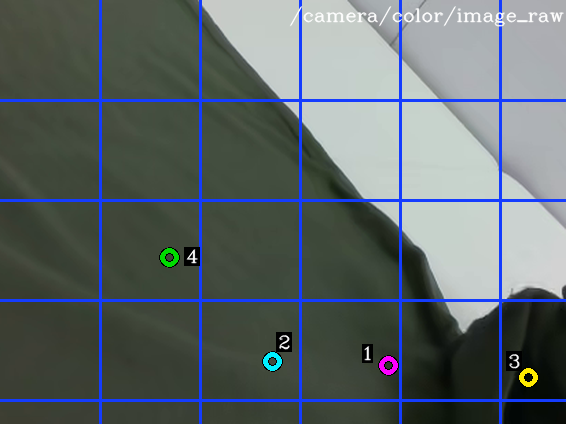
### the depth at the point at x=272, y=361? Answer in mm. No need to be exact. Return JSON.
{"value_mm": 374}

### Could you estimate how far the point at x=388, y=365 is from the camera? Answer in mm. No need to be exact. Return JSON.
{"value_mm": 425}

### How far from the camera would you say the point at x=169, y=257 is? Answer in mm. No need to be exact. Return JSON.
{"value_mm": 386}

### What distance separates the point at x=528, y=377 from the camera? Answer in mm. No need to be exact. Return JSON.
{"value_mm": 429}

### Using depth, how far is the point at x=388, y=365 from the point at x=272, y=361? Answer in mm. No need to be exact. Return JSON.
{"value_mm": 78}

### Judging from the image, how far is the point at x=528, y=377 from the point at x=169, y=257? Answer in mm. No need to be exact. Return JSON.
{"value_mm": 192}

